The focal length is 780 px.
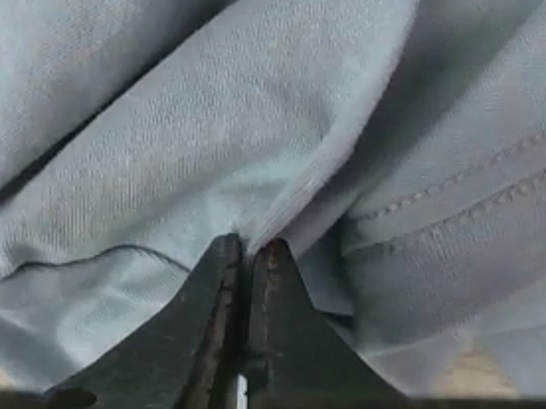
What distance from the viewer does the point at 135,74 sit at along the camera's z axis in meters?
0.150

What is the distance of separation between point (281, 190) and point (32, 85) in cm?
5.0

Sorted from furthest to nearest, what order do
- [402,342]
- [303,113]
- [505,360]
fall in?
1. [505,360]
2. [402,342]
3. [303,113]

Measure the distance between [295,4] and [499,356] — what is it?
0.482ft

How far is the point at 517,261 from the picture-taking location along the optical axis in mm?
153

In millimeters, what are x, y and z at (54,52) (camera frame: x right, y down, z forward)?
(-40, -28, 143)

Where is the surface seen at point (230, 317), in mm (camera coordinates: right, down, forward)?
(-6, 15, 105)

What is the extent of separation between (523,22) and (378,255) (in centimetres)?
5.4

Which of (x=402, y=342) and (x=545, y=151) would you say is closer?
(x=545, y=151)

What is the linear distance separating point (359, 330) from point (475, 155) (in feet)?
0.151

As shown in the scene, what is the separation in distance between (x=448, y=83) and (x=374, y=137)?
18 millimetres

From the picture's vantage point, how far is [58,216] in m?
0.145

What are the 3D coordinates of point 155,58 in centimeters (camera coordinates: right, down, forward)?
(-2.3, -2.9, 15.2)

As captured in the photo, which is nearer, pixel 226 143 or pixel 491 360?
pixel 226 143

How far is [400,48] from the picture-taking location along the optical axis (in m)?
0.135

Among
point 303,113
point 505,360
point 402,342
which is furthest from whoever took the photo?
point 505,360

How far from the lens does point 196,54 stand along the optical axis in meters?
0.141

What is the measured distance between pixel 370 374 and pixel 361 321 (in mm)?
83

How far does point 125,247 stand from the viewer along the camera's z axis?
0.515ft

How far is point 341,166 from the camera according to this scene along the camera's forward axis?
5.97 inches

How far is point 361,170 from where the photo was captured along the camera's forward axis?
151 millimetres

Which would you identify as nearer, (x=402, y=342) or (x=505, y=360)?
(x=402, y=342)

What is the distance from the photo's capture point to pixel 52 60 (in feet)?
0.468
